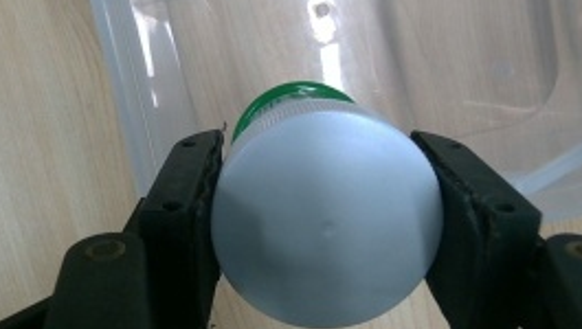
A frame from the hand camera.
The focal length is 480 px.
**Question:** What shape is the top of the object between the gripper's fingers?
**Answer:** Round

**Question:** Estimate how far from the lens the surface at <49, 115> is. (Unit: centimetres)
**Answer:** Around 20.9cm.

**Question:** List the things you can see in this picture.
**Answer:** Gripper fingers, lidded green object, clear plastic bin, wooden surface

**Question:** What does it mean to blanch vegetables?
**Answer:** Boil briefly, then cool in ice water

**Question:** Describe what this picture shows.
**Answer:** A black gripper holds a green object with a round grey lid above a clear plastic bin on a light wooden surface.

